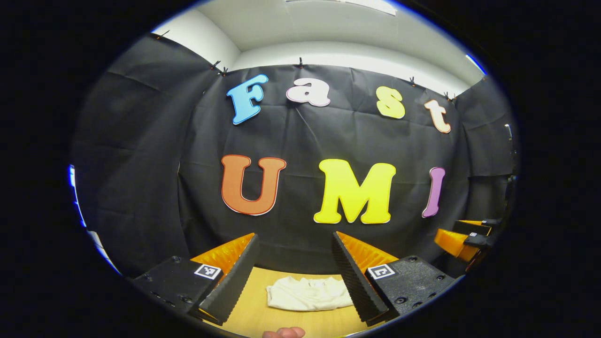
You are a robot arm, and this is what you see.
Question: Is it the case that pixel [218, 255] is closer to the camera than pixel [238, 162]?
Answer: yes

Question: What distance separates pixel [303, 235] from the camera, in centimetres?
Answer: 56.8

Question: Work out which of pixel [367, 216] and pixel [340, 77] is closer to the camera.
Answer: pixel [367, 216]

